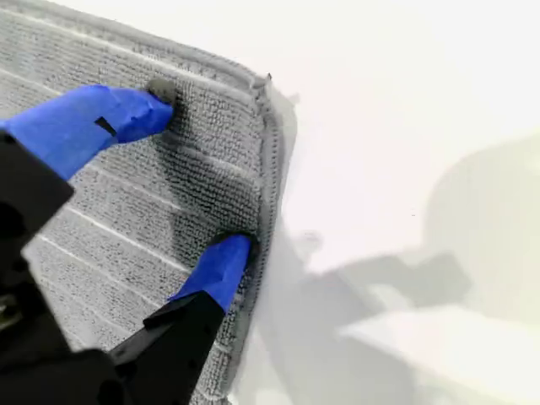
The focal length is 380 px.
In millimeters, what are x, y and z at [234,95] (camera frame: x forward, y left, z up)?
(126, 13, 35)

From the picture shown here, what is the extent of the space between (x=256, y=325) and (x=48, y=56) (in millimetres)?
138

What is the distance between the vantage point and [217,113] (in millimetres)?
131

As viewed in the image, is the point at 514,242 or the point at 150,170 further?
the point at 150,170

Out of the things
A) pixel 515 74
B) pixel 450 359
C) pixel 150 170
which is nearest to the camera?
pixel 515 74

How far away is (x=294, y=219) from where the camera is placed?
0.134m

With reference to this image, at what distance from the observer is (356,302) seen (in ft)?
0.427

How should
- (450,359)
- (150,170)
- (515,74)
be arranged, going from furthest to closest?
(150,170) > (450,359) > (515,74)

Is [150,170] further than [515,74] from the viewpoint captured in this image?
Yes

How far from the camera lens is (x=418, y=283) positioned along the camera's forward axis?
119 millimetres

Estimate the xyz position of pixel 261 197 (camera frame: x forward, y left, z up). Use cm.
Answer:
(13.4, 0.4, 0.2)

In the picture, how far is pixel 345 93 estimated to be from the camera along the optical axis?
0.376 feet

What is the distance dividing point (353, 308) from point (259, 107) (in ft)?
0.245

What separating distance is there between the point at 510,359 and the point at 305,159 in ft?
0.283

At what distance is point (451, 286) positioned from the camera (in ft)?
0.375

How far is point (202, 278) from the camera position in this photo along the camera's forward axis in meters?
0.111

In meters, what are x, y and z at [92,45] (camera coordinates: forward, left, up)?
(0.145, 0.068, 0.059)

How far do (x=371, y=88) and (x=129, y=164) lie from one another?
0.097 metres

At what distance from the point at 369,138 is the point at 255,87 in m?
0.039

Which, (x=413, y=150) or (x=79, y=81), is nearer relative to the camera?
(x=413, y=150)

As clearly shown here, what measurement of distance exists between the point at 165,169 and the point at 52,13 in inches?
2.97

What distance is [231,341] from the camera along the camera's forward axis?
0.162 m

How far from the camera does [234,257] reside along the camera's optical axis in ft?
0.396
